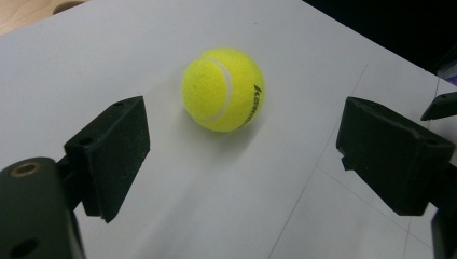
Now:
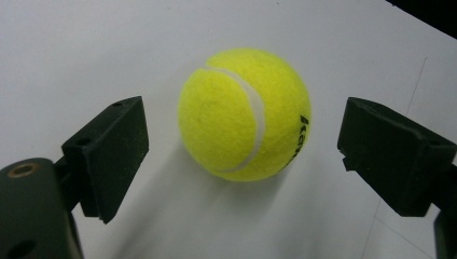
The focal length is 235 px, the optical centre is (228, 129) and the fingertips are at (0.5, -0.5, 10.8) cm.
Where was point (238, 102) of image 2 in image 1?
[217, 74]
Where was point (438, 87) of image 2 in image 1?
[374, 85]
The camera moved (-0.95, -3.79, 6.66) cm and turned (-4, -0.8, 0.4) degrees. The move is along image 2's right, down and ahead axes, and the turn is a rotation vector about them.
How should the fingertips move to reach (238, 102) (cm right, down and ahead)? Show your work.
In image 1: (217, 74)
Lens distortion: small
Corrected for the turn = (217, 74) rotated by (4, 0.8, -0.4) degrees = (220, 56)
Shift in y = 56 - 102 = -46 px
Pixels from centre = 56 - 129 = -73 px
Depth = (focal length * move down - pixels from centre * move ahead) / shift = (235 * (-3.79) - (-73) * 6.66) / (-46) = (-890.65 - (-486.18)) / (-46) = -404.47 / (-46) = 8.8 cm
Right of the camera = (x - centre x) * depth / focal length = (238 - 228) * 8.8 / 235 = 0.4 cm
Down from the camera = (y - centre y) * depth / focal length = (102 - 129) * 8.8 / 235 = -1.0 cm
From the fingertips = (right, down, depth) - fingertips = (0.4, -1.0, 8.8) - (0.5, -0.5, 10.8) = (-0.1, -0.5, -2.0) cm
Is that point where the fingertips would close? maybe
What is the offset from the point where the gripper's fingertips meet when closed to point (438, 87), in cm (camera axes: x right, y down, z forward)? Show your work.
In image 1: (374, 85)
Lens distortion: small
Corrected for the turn = (374, 85) rotated by (4, 0.8, -0.4) degrees = (381, 66)
Shift in x = 381 - 438 = -57 px
Pixels from centre = 381 - 228 = 153 px
Depth = (focal length * move right - pixels from centre * move ahead) / shift = (235 * (-0.95) - 153 * 6.66) / (-57) = (-223.25 - 1018.98) / (-57) = -1242.23 / (-57) = 21.8 cm
Right of the camera ~ 19.7 cm
Down from the camera ~ -3.9 cm
From the fingertips = (right, down, depth) - fingertips = (19.7, -3.9, 21.8) - (0.5, -0.5, 10.8) = (19.2, -3.4, 11.0) cm
Is that point where the fingertips would close? no
